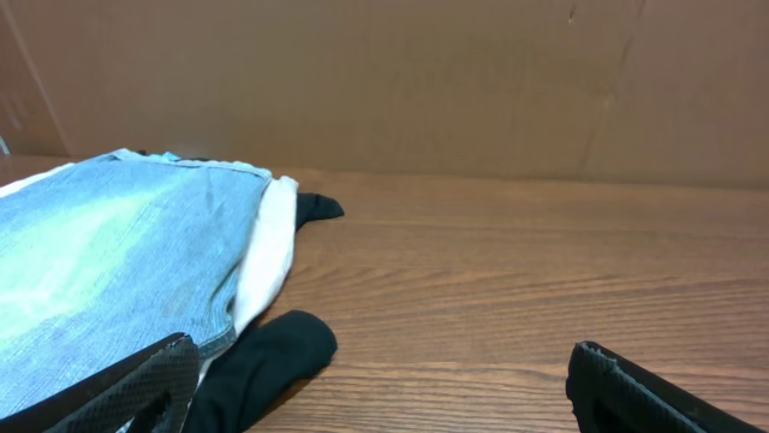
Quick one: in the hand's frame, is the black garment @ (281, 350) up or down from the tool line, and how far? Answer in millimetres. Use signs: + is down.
131

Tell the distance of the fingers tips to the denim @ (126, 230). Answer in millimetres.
328

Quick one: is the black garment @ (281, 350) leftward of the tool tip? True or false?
true

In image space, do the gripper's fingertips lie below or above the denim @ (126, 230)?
below

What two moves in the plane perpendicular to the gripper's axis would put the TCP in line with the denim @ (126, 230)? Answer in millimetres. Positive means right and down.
-224, 85

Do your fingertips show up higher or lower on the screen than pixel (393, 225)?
lower

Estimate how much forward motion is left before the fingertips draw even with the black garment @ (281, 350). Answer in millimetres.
133

